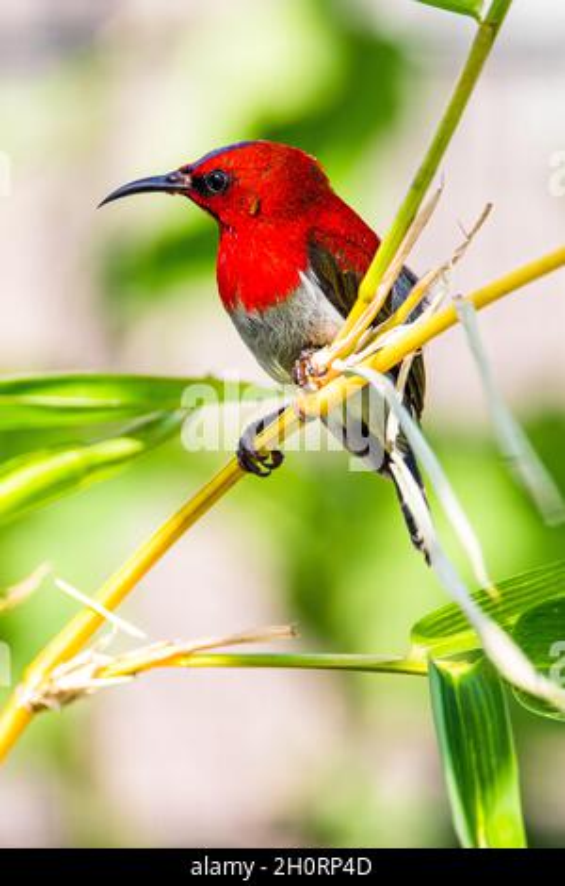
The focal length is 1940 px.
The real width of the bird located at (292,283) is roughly 4 cm.
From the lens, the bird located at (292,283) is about 42 cm away.
